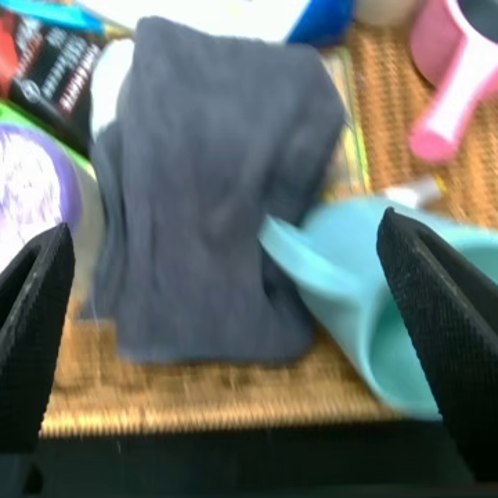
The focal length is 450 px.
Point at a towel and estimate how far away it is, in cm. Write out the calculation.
Pixel: (205, 208)
Opposite edges: (180, 361), (228, 38)
Apparent span = sqrt((228 - 180)^2 + (361 - 38)^2) = 327 px
Actual span: about 16.4 cm
Distance from the camera = focal length * actual span / apparent span = 450 * 16.4 / 327 = 22.6 cm
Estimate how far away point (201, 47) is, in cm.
21.4
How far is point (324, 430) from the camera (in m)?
0.264
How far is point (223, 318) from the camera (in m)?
0.232
